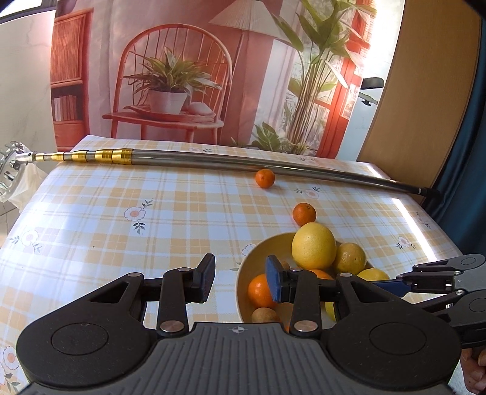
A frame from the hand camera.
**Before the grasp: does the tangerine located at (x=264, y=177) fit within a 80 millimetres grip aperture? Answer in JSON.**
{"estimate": true}

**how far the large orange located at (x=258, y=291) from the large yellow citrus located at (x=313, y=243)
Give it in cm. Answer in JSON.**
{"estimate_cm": 8}

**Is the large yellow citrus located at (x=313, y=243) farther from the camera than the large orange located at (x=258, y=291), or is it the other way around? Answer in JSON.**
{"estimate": "large yellow citrus"}

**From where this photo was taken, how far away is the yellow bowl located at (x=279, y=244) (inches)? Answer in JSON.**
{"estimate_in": 11}

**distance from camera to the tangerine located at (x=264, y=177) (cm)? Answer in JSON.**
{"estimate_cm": 40}

